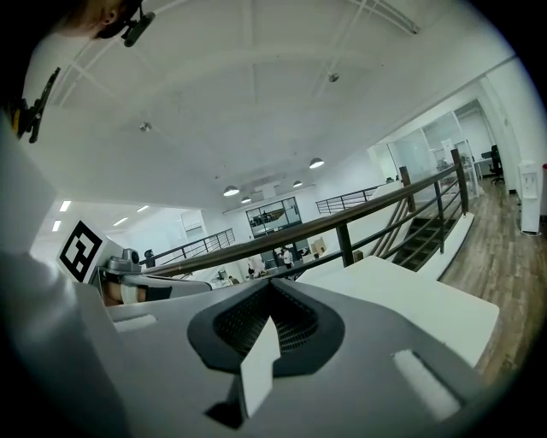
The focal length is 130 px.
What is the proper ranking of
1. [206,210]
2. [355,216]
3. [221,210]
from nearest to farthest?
[355,216] < [206,210] < [221,210]

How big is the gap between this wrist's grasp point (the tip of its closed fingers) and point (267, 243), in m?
0.52

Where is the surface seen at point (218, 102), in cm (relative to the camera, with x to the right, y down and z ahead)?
(-111.5, -228.3, 196.8)

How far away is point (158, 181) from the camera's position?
261.2 centimetres

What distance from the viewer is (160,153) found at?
2480mm

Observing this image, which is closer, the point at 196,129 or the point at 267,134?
the point at 196,129

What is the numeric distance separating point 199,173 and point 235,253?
4.56 m

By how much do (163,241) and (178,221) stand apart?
1.13 meters

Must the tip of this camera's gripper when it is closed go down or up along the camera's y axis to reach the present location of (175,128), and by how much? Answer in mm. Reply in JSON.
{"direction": "up", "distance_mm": 1971}

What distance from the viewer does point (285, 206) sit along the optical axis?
6.93 meters

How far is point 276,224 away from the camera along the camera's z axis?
679.4cm

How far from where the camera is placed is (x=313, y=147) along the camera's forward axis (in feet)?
15.46

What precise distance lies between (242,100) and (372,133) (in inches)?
127.43

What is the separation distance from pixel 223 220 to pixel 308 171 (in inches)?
204.56

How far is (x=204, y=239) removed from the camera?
4.48m

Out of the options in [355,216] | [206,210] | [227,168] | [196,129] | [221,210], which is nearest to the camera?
[355,216]

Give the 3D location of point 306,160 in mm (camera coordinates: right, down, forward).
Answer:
(1509, -2588, 5637)

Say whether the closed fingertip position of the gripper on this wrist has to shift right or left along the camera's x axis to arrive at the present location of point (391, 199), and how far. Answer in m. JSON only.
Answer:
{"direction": "right", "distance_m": 0.777}

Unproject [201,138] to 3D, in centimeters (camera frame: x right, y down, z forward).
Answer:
(-183.1, -196.1, 271.0)

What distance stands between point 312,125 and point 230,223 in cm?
562.1

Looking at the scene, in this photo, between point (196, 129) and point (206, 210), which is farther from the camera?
point (206, 210)

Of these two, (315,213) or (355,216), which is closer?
(355,216)

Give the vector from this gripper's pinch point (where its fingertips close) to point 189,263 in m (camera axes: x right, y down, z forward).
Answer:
(-0.459, 0.211, 0.505)

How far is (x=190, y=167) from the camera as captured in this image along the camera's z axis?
11.784 ft

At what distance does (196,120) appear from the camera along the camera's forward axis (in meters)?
2.16

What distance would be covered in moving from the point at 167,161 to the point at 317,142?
5063 mm

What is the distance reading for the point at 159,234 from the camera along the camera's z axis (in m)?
4.54
